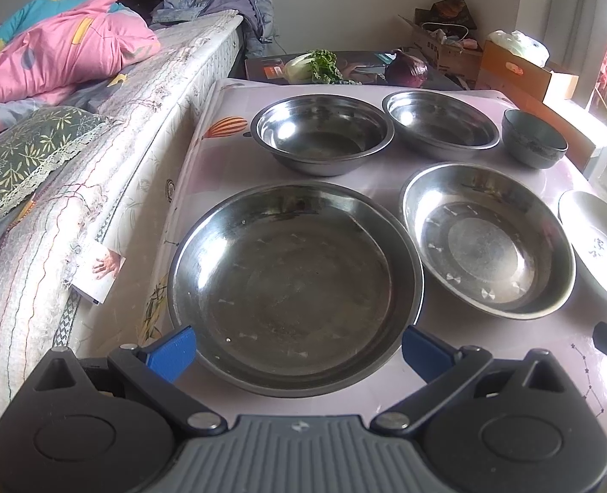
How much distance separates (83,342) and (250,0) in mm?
1609

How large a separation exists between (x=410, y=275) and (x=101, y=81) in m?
0.799

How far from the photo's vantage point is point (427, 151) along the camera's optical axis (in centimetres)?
36.7

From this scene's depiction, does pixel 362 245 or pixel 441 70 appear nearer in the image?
pixel 362 245

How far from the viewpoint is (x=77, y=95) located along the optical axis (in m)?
0.555

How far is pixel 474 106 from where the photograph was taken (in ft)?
1.682

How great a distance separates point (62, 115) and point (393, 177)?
47.0 cm

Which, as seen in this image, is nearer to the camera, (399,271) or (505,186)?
(399,271)

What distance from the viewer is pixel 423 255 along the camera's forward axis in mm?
253

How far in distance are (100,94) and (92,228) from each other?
430mm

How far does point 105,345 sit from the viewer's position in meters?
0.313

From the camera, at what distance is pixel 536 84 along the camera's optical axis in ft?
2.532

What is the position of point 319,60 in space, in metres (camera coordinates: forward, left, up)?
(0.607, -0.036, 0.403)

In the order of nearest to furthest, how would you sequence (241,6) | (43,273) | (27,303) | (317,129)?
(27,303)
(43,273)
(317,129)
(241,6)

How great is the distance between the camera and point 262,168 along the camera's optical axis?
1.236 ft

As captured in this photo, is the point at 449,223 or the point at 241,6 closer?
the point at 449,223

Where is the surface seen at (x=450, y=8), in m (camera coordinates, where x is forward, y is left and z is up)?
(1.309, -0.858, 1.383)

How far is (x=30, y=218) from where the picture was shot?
23.3cm

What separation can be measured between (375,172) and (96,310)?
0.369 meters

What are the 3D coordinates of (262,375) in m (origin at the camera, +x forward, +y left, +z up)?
(0.207, 0.028, -0.090)

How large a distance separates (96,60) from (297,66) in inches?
19.14

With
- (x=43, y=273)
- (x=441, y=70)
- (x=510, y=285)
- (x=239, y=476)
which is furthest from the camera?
(x=441, y=70)

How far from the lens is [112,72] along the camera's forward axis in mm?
602
